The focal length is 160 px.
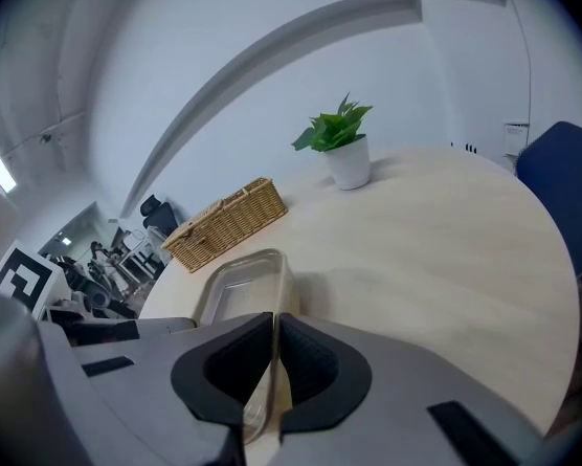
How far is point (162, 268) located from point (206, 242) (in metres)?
1.71

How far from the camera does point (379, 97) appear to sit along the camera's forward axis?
0.68m

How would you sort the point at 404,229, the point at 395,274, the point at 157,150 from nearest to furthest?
the point at 395,274
the point at 404,229
the point at 157,150

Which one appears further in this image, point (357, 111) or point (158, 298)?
point (158, 298)

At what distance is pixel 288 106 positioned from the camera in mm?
838

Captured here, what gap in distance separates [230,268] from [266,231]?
191 millimetres

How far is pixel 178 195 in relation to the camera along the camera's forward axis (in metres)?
1.55

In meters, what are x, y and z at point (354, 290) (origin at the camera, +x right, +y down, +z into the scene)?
(0.066, 0.060, 0.154)

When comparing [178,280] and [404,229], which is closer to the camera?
[404,229]

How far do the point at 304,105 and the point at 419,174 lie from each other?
0.89m

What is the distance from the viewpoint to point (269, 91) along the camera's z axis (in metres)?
0.80

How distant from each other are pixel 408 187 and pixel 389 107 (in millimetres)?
880

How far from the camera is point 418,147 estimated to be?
35.7 centimetres

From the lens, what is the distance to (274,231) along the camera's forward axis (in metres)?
0.33

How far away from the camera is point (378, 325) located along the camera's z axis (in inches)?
4.58

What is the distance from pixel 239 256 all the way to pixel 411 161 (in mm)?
449

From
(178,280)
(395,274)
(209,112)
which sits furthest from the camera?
(209,112)

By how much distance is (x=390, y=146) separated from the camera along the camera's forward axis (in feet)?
1.48

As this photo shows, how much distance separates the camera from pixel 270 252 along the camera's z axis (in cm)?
14.5

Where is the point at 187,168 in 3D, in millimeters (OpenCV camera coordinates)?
(-990, -633, 1292)

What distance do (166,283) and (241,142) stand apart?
1.07 meters

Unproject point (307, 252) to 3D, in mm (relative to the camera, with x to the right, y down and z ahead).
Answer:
(24, 30, 234)

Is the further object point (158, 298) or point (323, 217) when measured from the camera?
point (158, 298)
